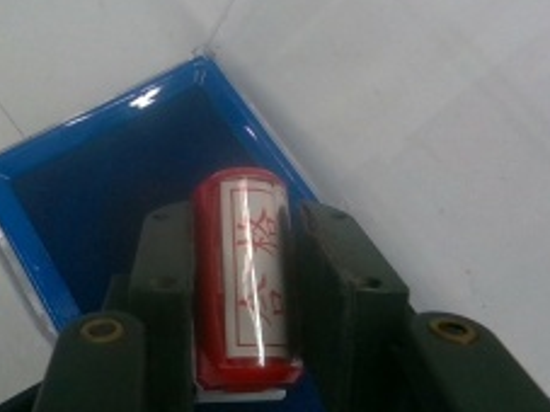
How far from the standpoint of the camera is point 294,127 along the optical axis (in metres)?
0.19

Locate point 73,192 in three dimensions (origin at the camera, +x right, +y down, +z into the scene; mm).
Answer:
(-58, -4, 145)

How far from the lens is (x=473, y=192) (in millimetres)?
190

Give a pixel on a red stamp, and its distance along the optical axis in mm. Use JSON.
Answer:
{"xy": [243, 279], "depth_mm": 96}

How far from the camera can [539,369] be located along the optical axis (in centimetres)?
17.1

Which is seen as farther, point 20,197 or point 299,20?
point 299,20

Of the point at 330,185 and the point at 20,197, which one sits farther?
the point at 330,185

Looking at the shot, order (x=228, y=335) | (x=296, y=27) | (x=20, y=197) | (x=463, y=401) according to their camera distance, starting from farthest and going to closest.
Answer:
(x=296, y=27) → (x=20, y=197) → (x=228, y=335) → (x=463, y=401)

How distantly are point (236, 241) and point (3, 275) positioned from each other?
0.288 feet

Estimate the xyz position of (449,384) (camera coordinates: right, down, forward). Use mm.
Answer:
(20, 21, 63)

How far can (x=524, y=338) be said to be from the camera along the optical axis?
6.84 inches

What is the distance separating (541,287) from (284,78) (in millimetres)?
109

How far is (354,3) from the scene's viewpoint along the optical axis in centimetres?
21.3

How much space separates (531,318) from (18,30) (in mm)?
198

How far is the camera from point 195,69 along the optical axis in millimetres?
167

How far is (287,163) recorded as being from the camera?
6.31 inches

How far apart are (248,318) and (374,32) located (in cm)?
14.9

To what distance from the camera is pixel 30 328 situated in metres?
0.14
